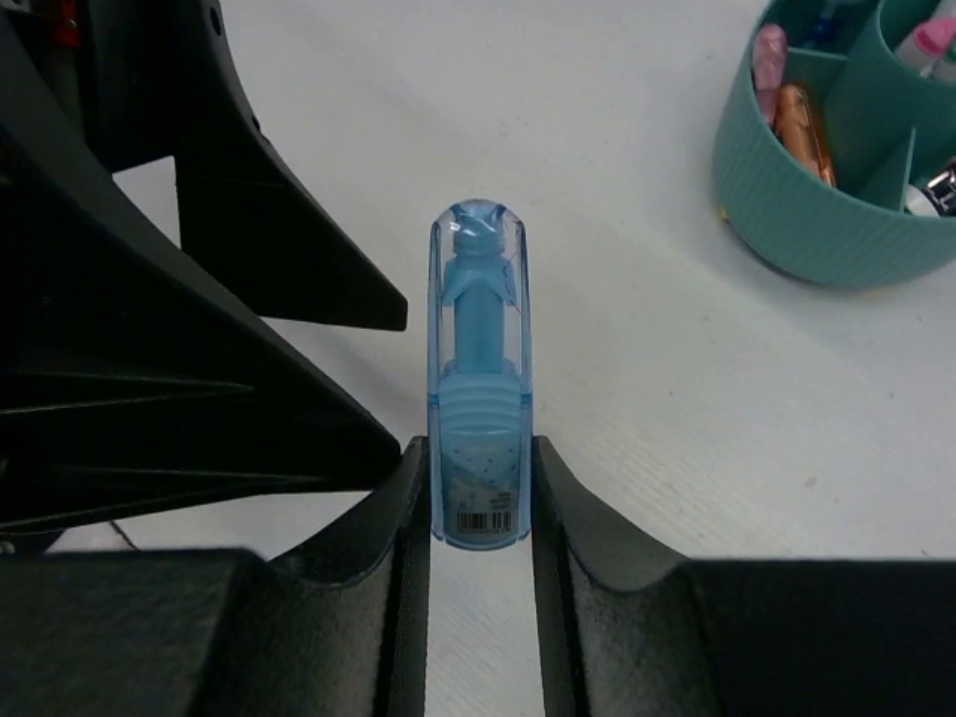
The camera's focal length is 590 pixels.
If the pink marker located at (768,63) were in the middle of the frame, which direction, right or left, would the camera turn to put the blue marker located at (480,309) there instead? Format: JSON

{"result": "left"}

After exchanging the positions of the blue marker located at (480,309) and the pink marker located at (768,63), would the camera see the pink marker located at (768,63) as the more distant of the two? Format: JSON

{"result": "no"}

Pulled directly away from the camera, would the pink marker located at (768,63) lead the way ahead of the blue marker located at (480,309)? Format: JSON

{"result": "yes"}

